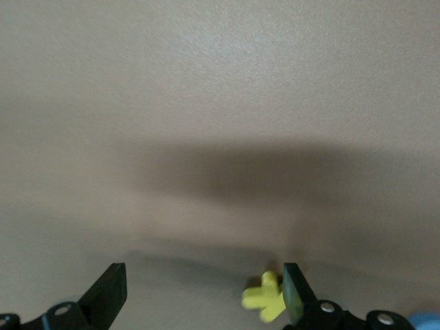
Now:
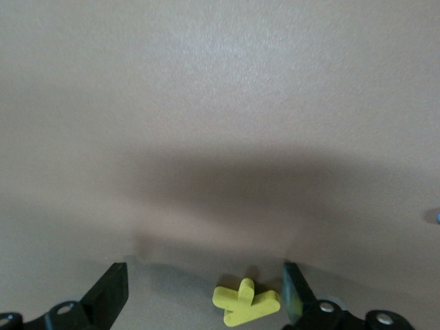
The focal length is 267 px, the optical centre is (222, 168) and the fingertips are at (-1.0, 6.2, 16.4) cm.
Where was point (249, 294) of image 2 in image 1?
[272, 286]
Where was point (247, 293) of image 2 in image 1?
[269, 286]
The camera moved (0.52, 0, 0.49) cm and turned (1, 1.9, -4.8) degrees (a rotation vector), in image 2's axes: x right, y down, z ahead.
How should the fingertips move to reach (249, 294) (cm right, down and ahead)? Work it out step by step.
Same point in image 1: (272, 286)
Lens distortion: small
Without the rotation = (272, 286) rotated by (-1, -1.9, 4.8) degrees = (253, 294)
Parallax in x = 253 − 249 = 4 px, too small to triangulate
Estimated depth ≈ 14.5 cm
Right of the camera = (x − centre x) × depth / focal length = (249 − 222) × 14.5 / 267 = 1.5 cm
Down from the camera = (y − centre y) × depth / focal length = (294 − 168) × 14.5 / 267 = 6.8 cm
From the fingertips = (right, down, depth) − fingertips = (1.5, 6.8, 14.5) − (-1.0, 6.2, 16.4) = (2.5, 0.6, -1.9) cm
Is that point where the fingertips would close? maybe
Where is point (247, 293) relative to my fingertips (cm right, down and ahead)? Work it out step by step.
Same point in image 1: (269, 286)
Lens distortion: small
Without the rotation = (269, 286) rotated by (-1, -1.9, 4.8) degrees = (250, 294)
Parallax in x = 250 − 247 = 3 px, too small to triangulate
Estimated depth ≈ 14.5 cm
Right of the camera = (x − centre x) × depth / focal length = (247 − 222) × 14.5 / 267 = 1.4 cm
Down from the camera = (y − centre y) × depth / focal length = (293 − 168) × 14.5 / 267 = 6.8 cm
From the fingertips = (right, down, depth) − fingertips = (1.4, 6.8, 14.5) − (-1.0, 6.2, 16.4) = (2.4, 0.6, -1.9) cm
Is that point where the fingertips would close? maybe
